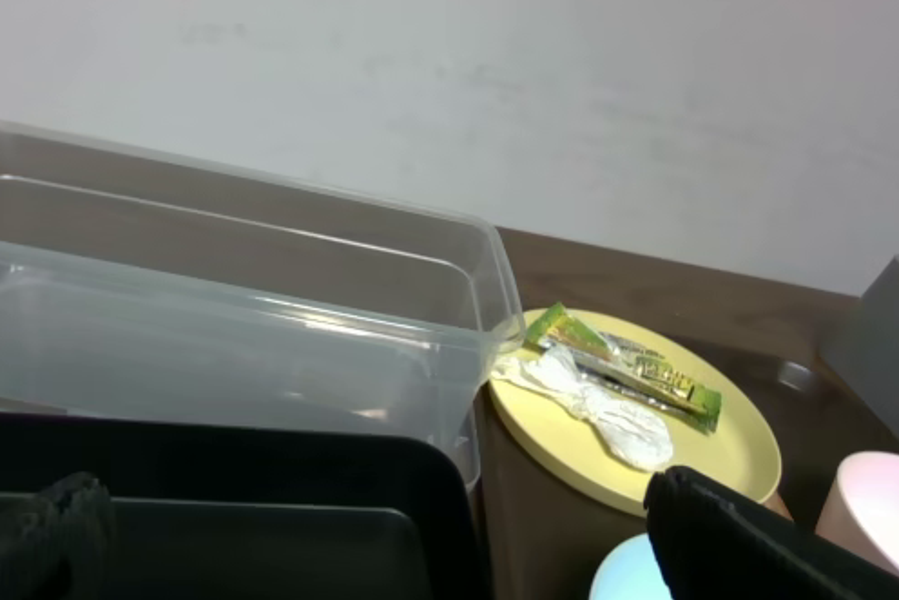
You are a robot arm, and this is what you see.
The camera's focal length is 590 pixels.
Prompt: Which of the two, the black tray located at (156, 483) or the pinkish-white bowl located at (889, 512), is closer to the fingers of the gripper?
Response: The black tray.

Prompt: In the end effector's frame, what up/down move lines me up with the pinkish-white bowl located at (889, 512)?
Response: Down 179 mm.

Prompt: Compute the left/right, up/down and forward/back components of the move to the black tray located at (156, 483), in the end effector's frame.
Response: Left 100 mm, down 124 mm, forward 132 mm.

